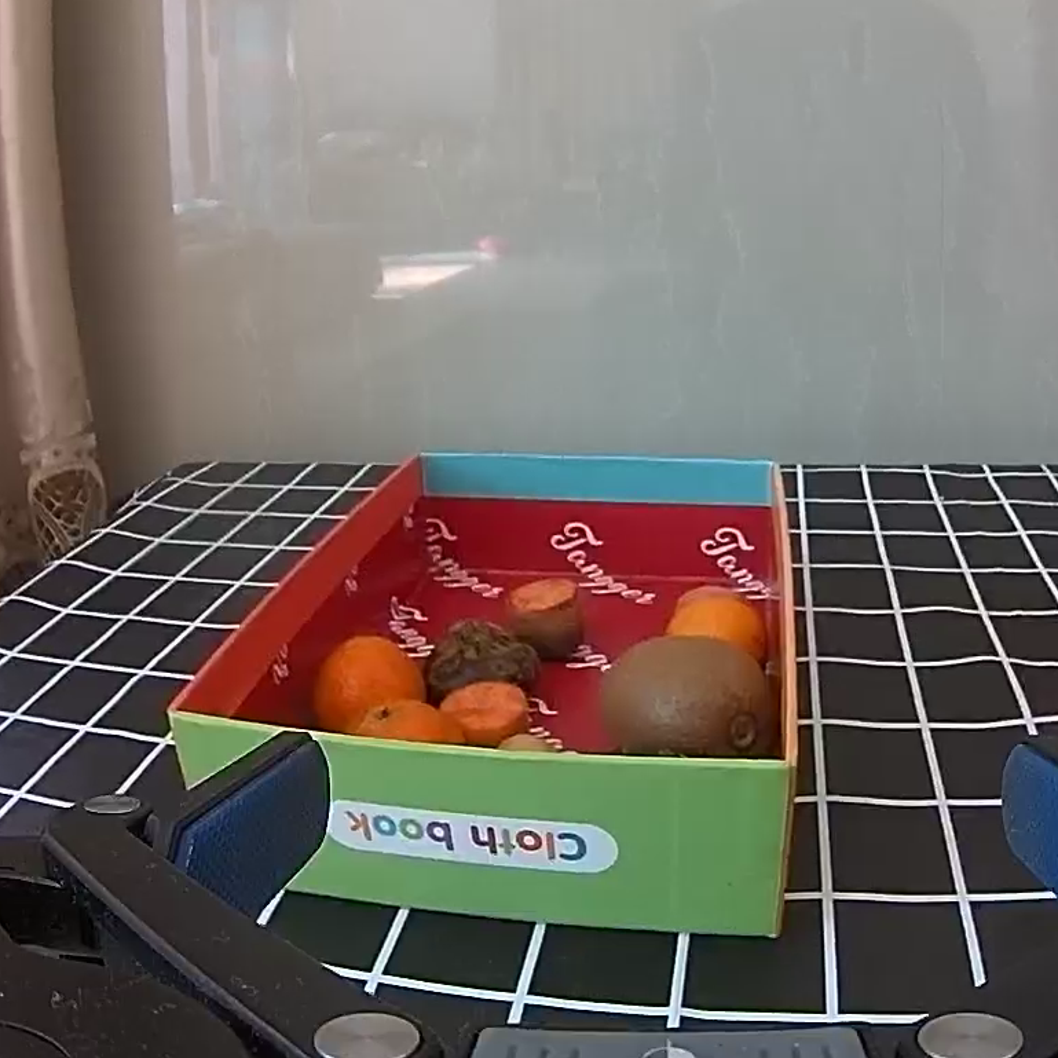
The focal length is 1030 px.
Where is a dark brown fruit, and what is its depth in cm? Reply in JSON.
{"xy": [475, 652], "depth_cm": 34.8}
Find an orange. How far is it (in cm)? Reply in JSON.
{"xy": [368, 672], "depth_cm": 32.1}
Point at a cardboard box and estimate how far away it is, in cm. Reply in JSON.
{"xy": [582, 833], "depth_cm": 24.1}
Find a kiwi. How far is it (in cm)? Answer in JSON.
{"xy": [673, 696], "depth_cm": 29.5}
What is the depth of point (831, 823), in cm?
30.1
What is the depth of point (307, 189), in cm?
64.1
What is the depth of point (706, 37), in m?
0.592
